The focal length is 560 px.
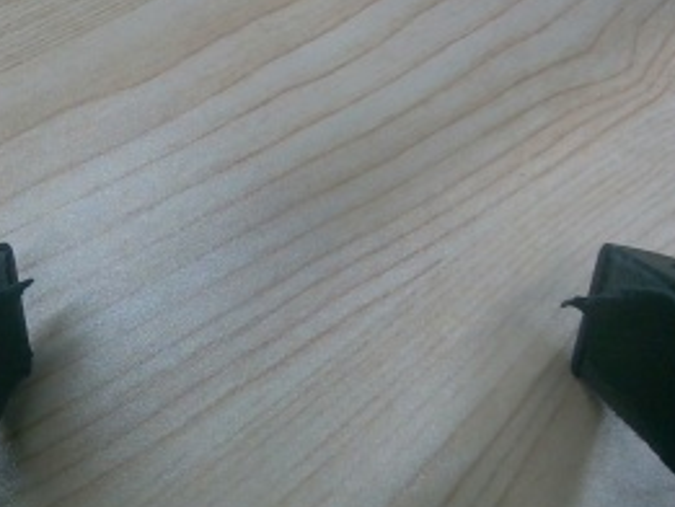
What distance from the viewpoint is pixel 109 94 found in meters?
0.114

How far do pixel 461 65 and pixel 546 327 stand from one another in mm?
60

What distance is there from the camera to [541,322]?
0.107 meters

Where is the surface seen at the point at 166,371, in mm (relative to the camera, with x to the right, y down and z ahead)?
(-29, 20, 93)

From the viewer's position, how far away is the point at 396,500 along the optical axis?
0.298 ft

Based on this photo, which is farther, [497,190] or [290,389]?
[497,190]

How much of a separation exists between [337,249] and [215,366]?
0.103ft

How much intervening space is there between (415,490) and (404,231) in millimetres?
46

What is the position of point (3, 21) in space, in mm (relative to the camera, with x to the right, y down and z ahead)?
(-74, -52, 117)

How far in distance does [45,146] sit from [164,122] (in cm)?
2.4

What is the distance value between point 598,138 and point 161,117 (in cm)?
9.1

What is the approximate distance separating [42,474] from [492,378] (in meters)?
0.077

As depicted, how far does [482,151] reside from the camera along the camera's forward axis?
0.121 m

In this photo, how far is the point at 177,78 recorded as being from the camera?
118mm

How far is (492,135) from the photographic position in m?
0.123

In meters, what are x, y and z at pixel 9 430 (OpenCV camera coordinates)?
(-0.054, 0.029, 0.085)

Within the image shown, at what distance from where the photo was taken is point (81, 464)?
0.279ft

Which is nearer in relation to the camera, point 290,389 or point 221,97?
point 290,389

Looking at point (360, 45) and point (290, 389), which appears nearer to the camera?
point (290, 389)

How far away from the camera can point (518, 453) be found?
0.097 m

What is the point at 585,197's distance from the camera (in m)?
0.120
